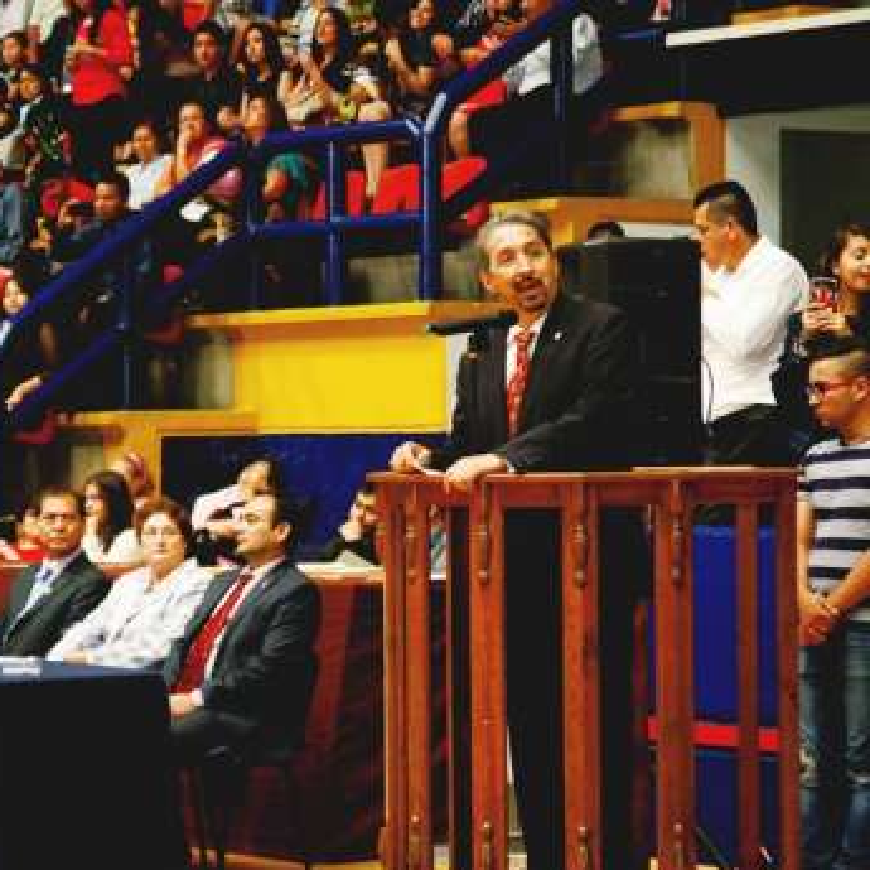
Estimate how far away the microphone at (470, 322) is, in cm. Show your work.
Opposite edges: (428, 333), (515, 318)
Actual span across the view: about 18.6 cm
Apparent span = sqrt((515 - 428)^2 + (333 - 318)^2) = 88 px
Focal length: about 2920 px
Depth = focal length * actual span / apparent span = 2920 * 18.6 / 88 = 617.2 cm
